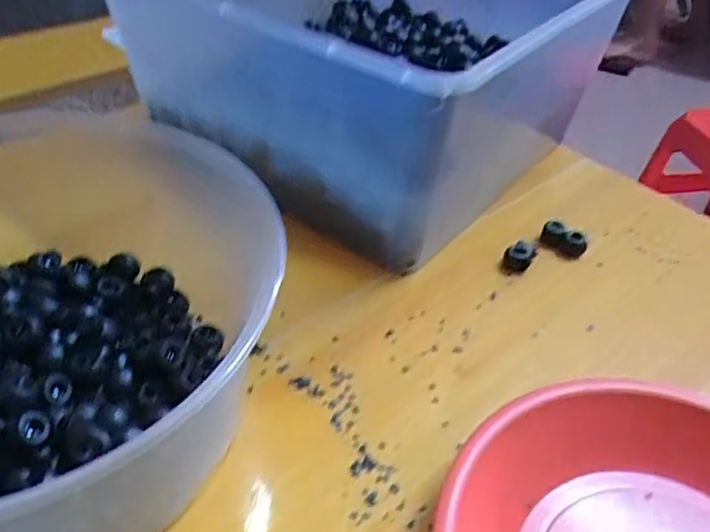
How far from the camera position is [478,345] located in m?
0.37

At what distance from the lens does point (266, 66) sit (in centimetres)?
36.0

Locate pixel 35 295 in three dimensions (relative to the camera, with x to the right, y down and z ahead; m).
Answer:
(-0.162, 0.015, 0.328)

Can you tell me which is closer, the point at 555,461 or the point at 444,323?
the point at 555,461

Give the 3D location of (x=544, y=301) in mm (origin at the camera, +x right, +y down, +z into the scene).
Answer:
(119, 22, 406)

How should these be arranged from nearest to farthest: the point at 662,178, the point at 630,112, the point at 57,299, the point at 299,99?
the point at 57,299 < the point at 299,99 < the point at 662,178 < the point at 630,112

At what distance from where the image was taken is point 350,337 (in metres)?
0.37

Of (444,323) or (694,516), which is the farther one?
(444,323)

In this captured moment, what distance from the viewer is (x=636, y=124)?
136.7 cm

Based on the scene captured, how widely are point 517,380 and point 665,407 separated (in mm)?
76

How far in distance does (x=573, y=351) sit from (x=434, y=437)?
11.0 cm

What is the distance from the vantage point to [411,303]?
390mm

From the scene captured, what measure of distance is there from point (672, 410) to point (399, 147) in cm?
19.3

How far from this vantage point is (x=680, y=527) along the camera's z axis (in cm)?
29.2

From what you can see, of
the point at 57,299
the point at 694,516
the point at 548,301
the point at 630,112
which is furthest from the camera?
the point at 630,112

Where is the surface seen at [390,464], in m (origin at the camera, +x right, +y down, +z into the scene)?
(0.017, 0.095, 0.310)

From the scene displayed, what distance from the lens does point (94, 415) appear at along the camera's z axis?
30.3 cm

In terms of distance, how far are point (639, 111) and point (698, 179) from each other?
0.24m

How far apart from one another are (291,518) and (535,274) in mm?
225

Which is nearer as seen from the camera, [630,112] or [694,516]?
[694,516]

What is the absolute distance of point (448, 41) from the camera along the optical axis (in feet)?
1.72

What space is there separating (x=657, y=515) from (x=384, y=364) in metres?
0.15

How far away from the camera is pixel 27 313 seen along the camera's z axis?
31.3cm
